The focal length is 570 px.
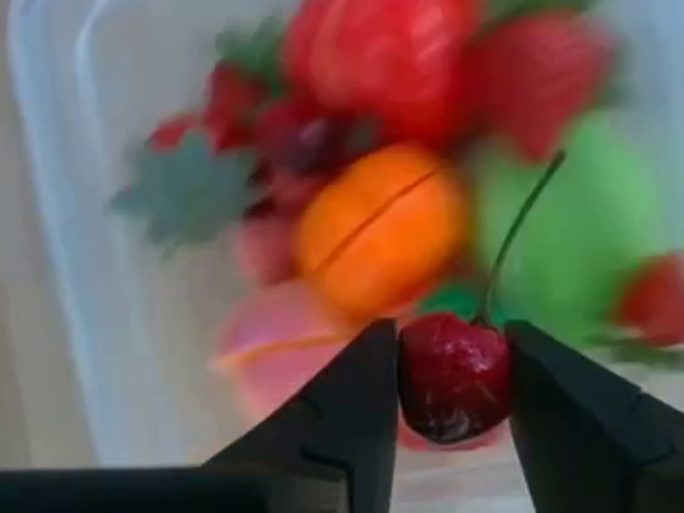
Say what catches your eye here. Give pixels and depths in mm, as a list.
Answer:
- dark red cherry (455, 378): 90 mm

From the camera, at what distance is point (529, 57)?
12.8 centimetres

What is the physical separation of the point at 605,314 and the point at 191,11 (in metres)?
0.186

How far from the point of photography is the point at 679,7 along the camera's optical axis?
0.168 m

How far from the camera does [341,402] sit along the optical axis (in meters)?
0.072

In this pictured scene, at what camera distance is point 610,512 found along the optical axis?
0.062 meters

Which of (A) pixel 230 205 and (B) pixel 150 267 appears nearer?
(A) pixel 230 205

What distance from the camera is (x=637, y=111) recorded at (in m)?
0.174

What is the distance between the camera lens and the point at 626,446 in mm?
59

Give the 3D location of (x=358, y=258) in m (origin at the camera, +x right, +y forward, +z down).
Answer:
(0.005, 0.150, 0.000)

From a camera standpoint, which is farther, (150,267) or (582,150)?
(150,267)

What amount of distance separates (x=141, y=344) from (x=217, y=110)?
10.7 centimetres

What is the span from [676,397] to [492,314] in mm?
79

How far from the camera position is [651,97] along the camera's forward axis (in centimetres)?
17.2

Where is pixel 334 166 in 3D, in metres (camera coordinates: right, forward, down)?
(-0.002, 0.160, -0.025)

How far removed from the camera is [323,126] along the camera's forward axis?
0.157 metres

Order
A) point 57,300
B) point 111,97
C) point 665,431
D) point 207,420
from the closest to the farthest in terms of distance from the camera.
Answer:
point 665,431, point 111,97, point 207,420, point 57,300

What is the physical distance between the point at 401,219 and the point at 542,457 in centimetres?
7.9
